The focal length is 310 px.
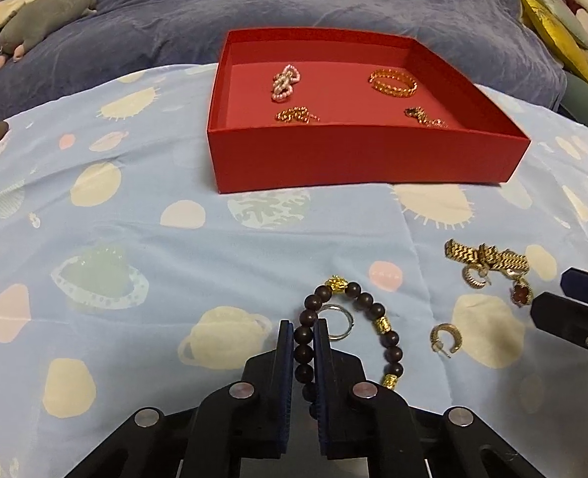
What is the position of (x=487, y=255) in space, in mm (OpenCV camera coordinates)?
(123, 9, 169)

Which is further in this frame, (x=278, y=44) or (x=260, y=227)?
(x=278, y=44)

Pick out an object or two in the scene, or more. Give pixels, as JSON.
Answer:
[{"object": "silver ring", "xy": [338, 322]}]

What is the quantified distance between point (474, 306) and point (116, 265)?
0.209 metres

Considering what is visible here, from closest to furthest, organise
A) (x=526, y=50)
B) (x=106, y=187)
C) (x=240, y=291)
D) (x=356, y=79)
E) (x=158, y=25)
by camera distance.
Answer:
(x=240, y=291) < (x=106, y=187) < (x=356, y=79) < (x=158, y=25) < (x=526, y=50)

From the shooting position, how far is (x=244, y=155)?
0.174 metres

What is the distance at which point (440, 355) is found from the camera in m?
0.135

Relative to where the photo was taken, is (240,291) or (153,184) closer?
(240,291)

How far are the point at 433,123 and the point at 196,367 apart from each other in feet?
0.948

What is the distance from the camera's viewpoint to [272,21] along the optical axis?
2.064 ft

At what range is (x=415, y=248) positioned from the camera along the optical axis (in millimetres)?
176

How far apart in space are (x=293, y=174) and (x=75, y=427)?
0.190m

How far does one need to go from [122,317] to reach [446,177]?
232 mm

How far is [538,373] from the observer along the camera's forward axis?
125mm

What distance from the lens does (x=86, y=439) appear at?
96 mm

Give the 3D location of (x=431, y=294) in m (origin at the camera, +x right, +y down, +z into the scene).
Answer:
(0.076, 0.030, 0.157)

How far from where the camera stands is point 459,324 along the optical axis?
0.146m

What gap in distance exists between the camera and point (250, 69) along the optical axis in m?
0.324
